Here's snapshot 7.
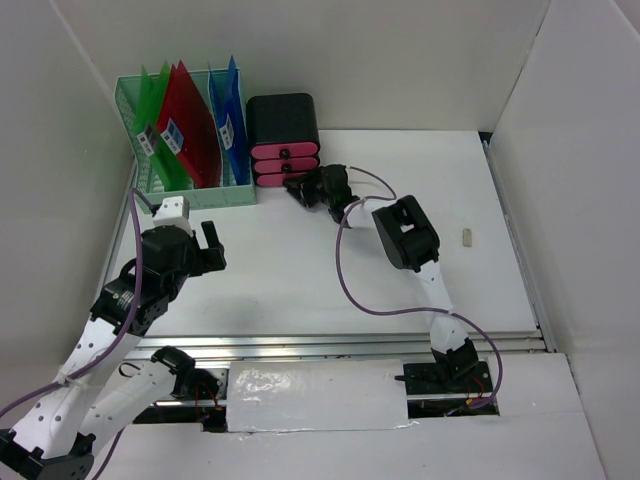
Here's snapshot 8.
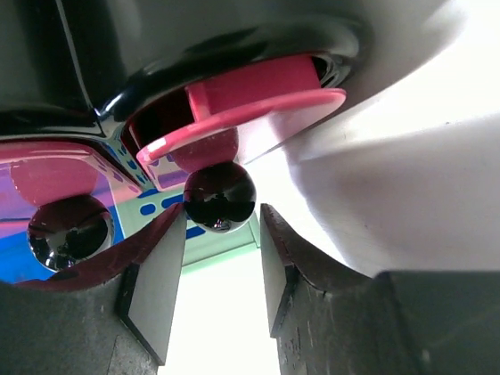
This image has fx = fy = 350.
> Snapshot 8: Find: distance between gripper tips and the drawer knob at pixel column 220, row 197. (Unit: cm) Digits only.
1.6
